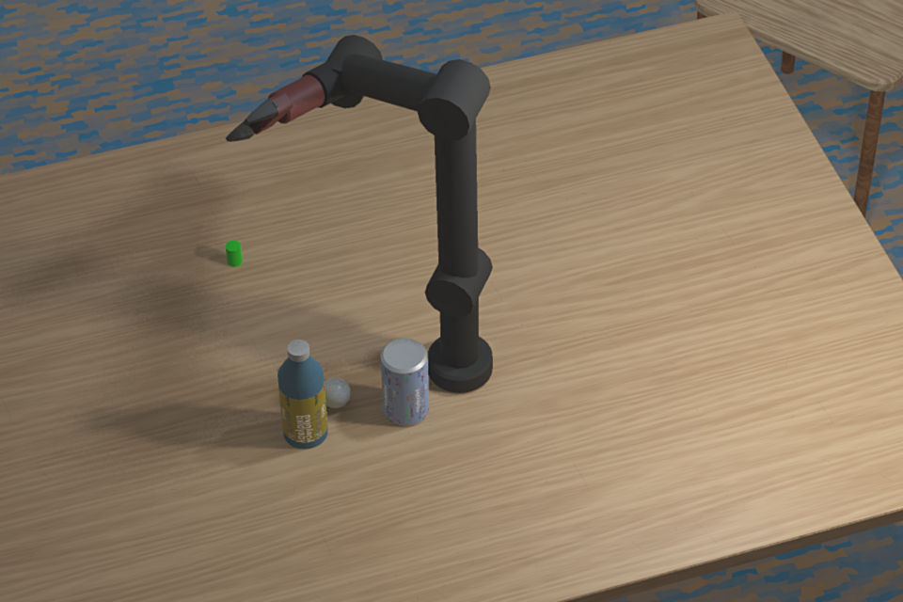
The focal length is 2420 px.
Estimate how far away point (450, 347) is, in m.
3.456
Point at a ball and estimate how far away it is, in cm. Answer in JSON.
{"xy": [337, 392], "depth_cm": 345.1}
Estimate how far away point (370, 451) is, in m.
3.428
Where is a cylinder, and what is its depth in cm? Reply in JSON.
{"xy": [233, 253], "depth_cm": 365.3}
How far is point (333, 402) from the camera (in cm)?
345.5
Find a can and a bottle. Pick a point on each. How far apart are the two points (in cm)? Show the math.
Can: pixel (404, 381), depth ≈ 338.2 cm
Bottle: pixel (302, 398), depth ≈ 335.0 cm
Offset across the image ≈ 14.3 cm
Depth offset = 338.2 - 335.0 = 3.2 cm
Total distance = √(offset across the image² + depth offset²) = √(14.3² + 3.2²) = 14.7 cm
